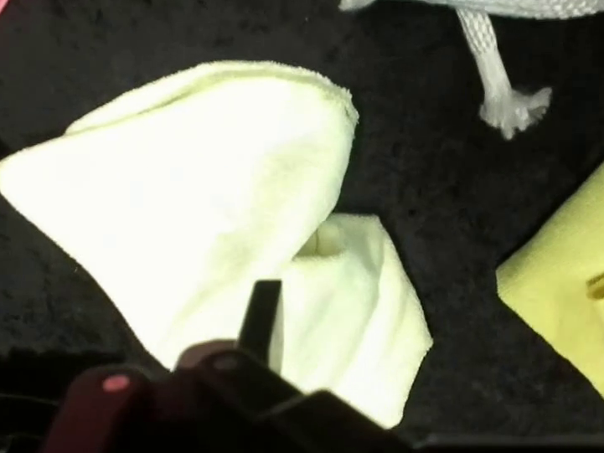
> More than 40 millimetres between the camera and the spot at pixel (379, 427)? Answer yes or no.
Yes.
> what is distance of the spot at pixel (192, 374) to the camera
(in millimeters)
115 millimetres.
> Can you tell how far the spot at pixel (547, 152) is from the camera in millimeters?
309 millimetres.
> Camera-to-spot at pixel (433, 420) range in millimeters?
389 millimetres.
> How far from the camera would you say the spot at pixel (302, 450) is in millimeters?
86 millimetres.
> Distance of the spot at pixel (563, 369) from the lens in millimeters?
359 millimetres.
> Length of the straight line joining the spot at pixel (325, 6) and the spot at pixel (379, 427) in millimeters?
247 millimetres.
